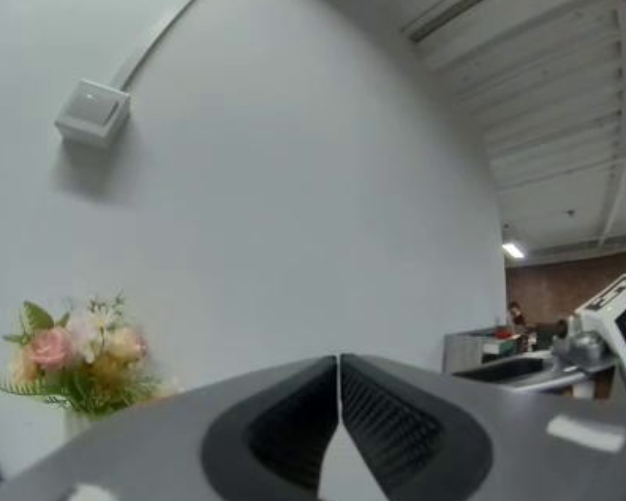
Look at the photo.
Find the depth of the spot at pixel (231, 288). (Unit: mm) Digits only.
380
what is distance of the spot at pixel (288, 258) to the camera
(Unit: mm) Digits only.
446
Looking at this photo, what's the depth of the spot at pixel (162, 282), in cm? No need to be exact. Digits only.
32
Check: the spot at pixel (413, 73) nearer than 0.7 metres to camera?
No.
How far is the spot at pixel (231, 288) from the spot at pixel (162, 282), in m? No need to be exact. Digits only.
0.11
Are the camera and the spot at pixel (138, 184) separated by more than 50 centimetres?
No.
